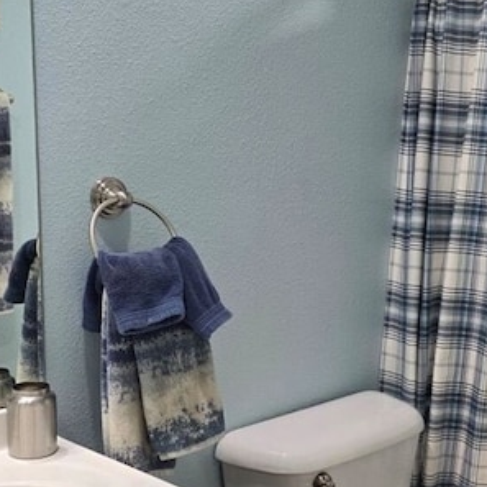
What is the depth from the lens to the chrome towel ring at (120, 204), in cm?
159.4
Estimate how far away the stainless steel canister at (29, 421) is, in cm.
146.9
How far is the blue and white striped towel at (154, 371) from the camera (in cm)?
159.2
